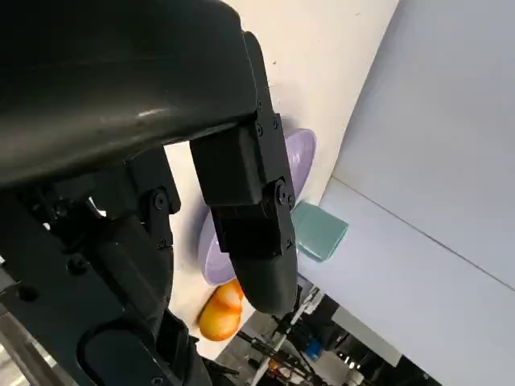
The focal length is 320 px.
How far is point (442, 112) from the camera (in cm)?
48.0
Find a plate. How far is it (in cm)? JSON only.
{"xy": [299, 157], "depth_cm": 39.4}
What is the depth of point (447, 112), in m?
0.475
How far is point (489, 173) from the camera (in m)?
0.478
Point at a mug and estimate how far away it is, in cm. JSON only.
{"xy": [320, 232], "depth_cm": 55.4}
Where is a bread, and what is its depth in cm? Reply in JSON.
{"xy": [223, 310], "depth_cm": 44.2}
